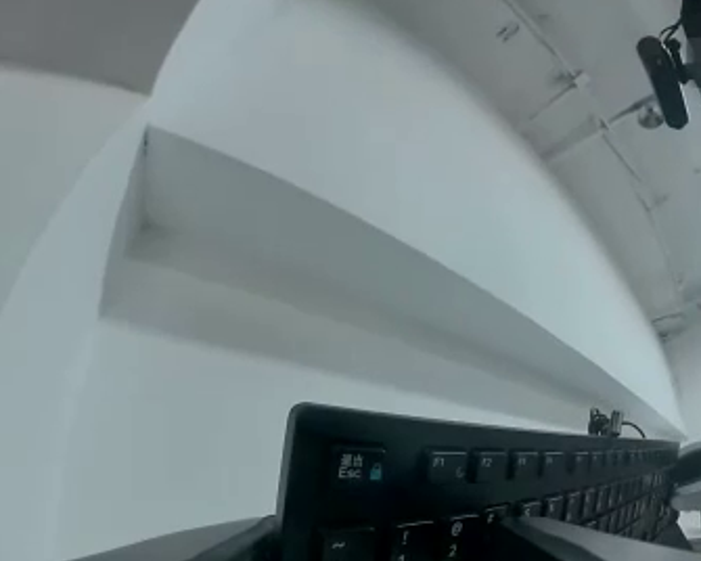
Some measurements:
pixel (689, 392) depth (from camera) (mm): 2865
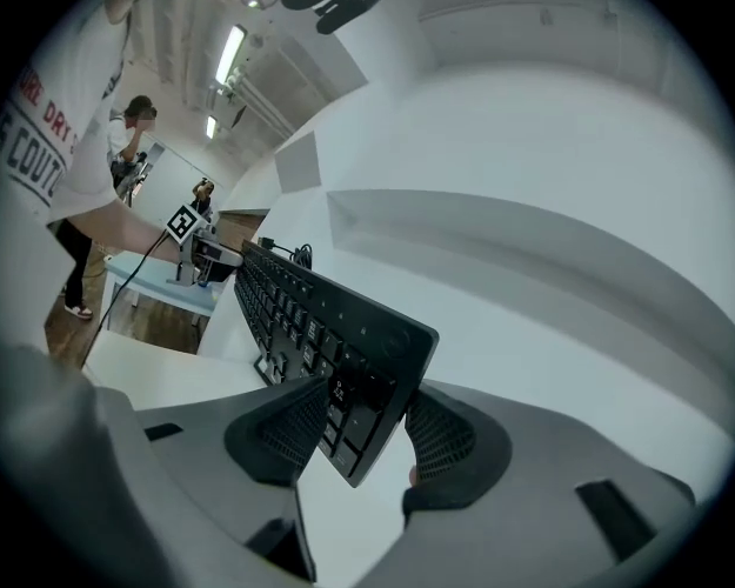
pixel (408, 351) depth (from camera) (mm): 75
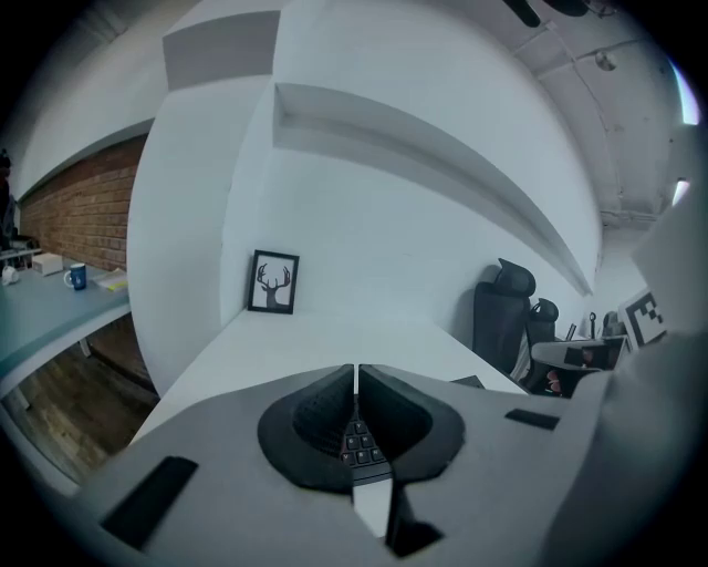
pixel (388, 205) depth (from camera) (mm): 581
